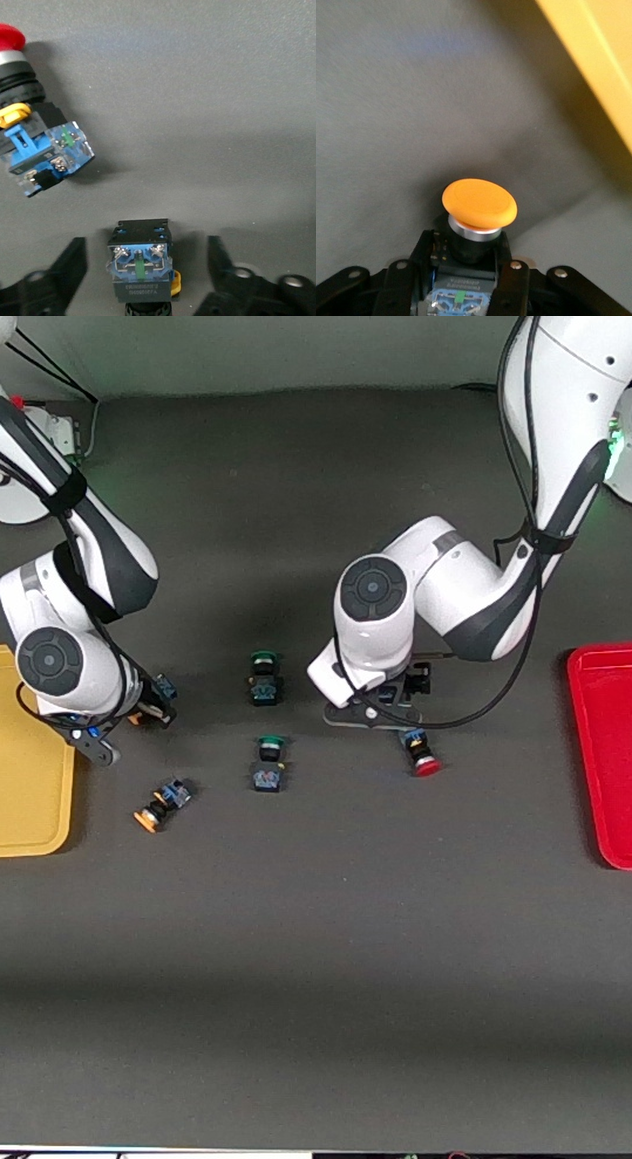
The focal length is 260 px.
Tell me whether the red-capped button seen at (24, 124) is closer to the camera than pixel (102, 123). (yes/no)
yes
Find the depth of pixel (2, 269). Answer in inches. Leave out the unit.
7.1
How do pixel (217, 67) and pixel (129, 211) compare, which is closer to the camera?
pixel (217, 67)
How far is it from pixel (197, 248) over to the red-capped button seen at (24, 124) (inches)? Leave out the unit.
4.9
Range to pixel (197, 248) (inches)? Leave out the unit.
6.5
Of pixel (194, 258) and pixel (131, 30), which is a longer way from the camera?
pixel (194, 258)
